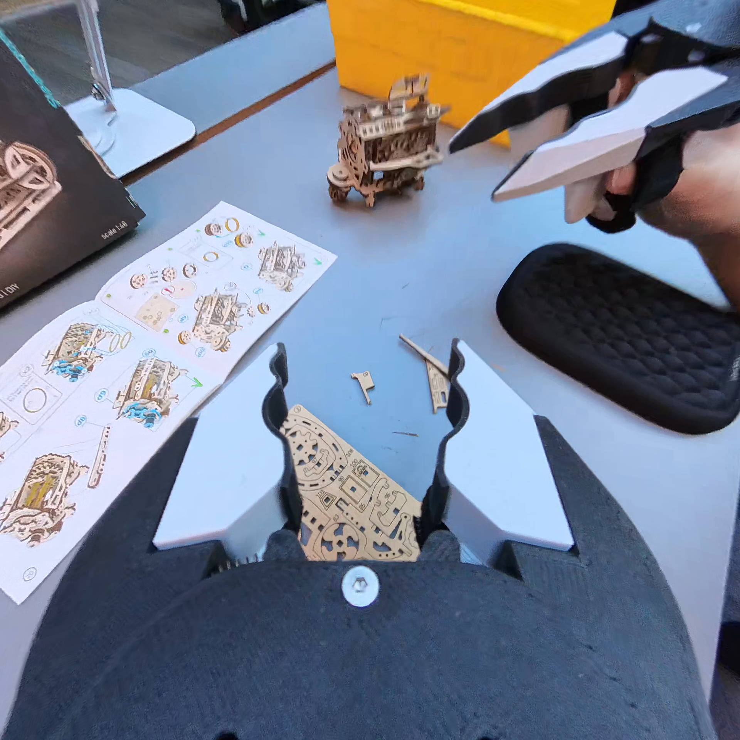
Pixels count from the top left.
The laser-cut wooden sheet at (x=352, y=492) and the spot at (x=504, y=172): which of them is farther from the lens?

spot at (x=504, y=172)

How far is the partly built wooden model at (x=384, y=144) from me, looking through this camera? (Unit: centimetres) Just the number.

27.2

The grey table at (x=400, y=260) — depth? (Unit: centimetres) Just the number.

29.0

